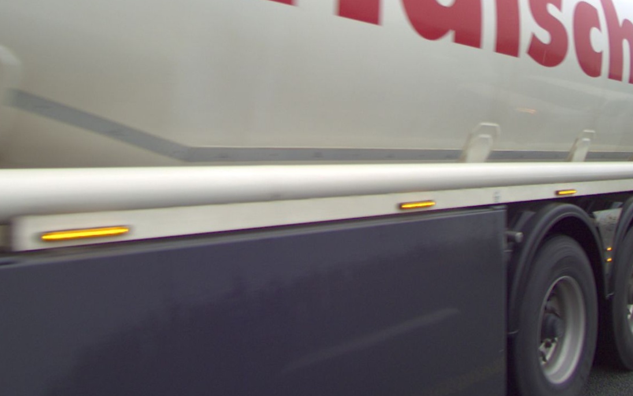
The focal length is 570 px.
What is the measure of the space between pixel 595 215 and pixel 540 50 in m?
1.16

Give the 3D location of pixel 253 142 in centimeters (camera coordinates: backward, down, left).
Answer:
(-200, -19, 22)

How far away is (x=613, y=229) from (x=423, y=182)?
2.06 meters

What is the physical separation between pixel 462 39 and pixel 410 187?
68 centimetres

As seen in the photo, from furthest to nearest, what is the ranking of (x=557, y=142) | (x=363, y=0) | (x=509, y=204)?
(x=557, y=142) → (x=509, y=204) → (x=363, y=0)

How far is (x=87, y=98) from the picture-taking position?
1.58 meters

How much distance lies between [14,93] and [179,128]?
0.49 m

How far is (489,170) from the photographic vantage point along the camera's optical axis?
2.95m

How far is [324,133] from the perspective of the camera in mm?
2305

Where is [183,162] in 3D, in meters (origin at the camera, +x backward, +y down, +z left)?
(-1.71, -0.10, 0.40)

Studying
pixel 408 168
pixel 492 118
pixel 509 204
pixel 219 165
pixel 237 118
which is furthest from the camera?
pixel 509 204

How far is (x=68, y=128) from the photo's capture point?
1.63 m

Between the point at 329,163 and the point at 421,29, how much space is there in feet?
2.79

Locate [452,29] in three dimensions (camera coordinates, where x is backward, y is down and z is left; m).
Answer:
(-2.48, -0.70, -0.59)

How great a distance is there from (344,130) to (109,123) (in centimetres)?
103

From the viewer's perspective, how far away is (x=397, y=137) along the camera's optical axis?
105 inches

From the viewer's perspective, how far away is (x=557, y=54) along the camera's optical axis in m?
3.29

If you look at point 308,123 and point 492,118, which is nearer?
point 308,123

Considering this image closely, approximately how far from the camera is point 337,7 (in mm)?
2091

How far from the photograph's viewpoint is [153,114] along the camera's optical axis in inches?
74.4

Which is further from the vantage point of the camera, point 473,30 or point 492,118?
point 492,118

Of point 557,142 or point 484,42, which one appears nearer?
point 484,42

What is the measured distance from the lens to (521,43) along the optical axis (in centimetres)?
297
